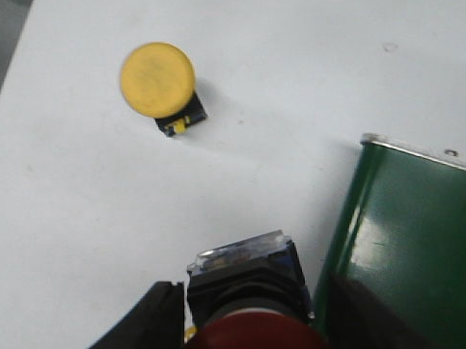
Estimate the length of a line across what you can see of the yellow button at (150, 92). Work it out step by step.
Physical size ≈ 3.7 cm
Opposite edges: (125, 100), (195, 79)
Size in pixels = √((195 − 125)² + (100 − 79)²) = 73 px
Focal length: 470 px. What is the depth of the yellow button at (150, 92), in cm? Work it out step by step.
Depth = focal length × physical size ÷ size in pixels = 470 × 3.7 ÷ 73 = 23.8 cm
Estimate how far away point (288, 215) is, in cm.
31.3
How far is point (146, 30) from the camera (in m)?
0.315
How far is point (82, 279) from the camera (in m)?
0.316
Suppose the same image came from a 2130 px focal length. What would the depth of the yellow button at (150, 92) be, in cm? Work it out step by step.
Depth = focal length × physical size ÷ size in pixels = 2130 × 3.7 ÷ 73 = 108.0 cm
